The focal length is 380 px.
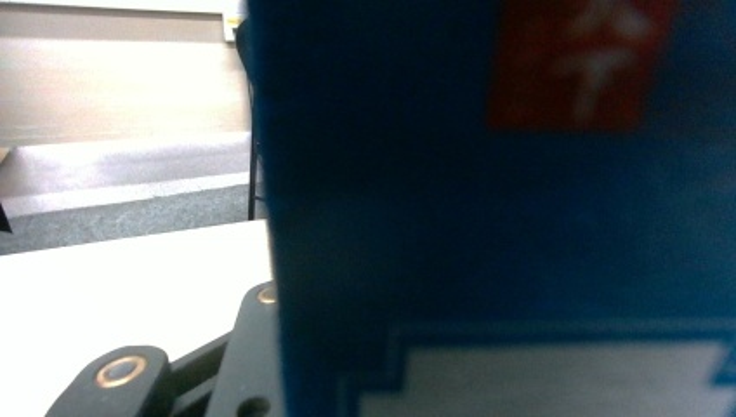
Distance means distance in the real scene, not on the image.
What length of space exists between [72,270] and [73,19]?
110.8cm

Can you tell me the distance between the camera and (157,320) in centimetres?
32.3

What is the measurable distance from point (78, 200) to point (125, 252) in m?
1.317

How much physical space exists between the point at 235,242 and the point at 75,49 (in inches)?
44.75

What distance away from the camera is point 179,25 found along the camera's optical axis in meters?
1.205

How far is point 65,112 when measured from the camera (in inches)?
46.86

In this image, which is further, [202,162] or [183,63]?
[202,162]

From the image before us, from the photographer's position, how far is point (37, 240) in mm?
1230

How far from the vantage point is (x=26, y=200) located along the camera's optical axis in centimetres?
132.0

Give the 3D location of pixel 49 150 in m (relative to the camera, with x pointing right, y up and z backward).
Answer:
(-1.075, 0.195, -1.262)

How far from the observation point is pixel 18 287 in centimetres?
33.4

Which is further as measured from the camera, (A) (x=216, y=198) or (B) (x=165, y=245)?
(A) (x=216, y=198)

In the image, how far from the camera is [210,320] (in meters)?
0.330

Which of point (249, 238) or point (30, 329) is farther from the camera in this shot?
point (249, 238)

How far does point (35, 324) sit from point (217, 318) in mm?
143

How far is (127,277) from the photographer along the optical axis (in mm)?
357

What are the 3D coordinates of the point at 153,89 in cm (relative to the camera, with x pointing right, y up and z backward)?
(-72.9, 40.4, -127.7)
